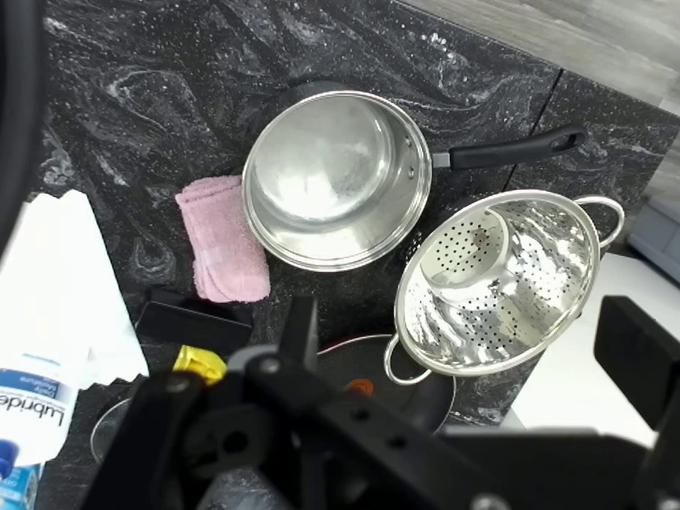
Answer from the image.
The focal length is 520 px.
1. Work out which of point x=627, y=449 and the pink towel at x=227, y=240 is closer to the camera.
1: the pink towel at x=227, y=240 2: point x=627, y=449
2
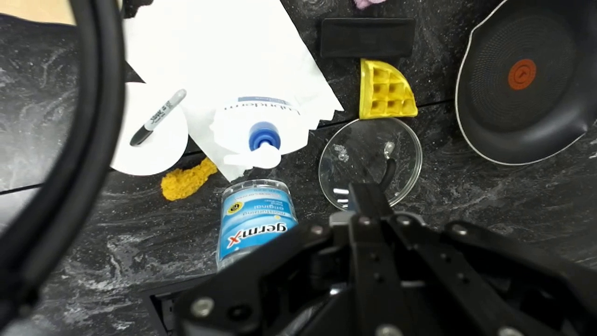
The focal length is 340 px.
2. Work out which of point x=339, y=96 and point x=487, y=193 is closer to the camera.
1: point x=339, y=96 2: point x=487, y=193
1
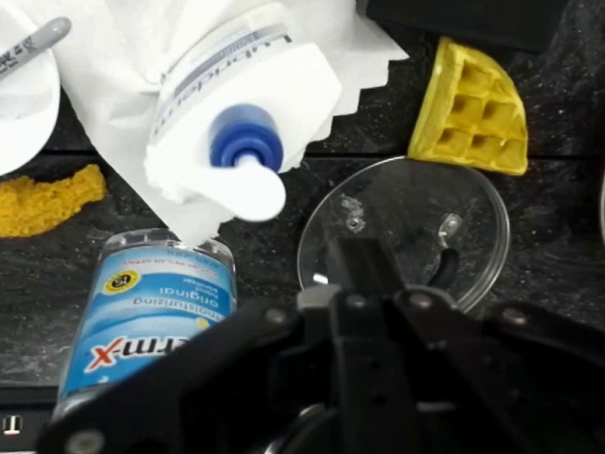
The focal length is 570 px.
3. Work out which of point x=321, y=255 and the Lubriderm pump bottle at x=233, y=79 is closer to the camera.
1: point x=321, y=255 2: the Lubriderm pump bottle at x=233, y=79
2
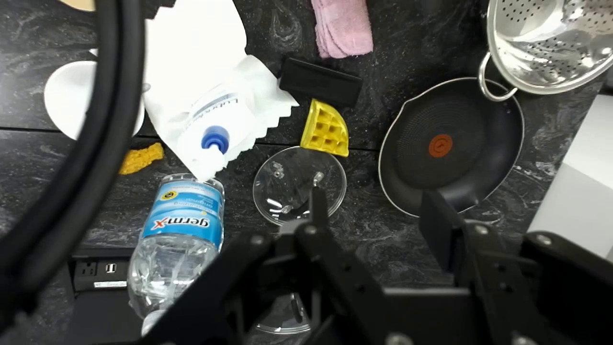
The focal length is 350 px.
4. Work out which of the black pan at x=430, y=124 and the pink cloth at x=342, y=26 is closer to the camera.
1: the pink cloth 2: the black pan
1
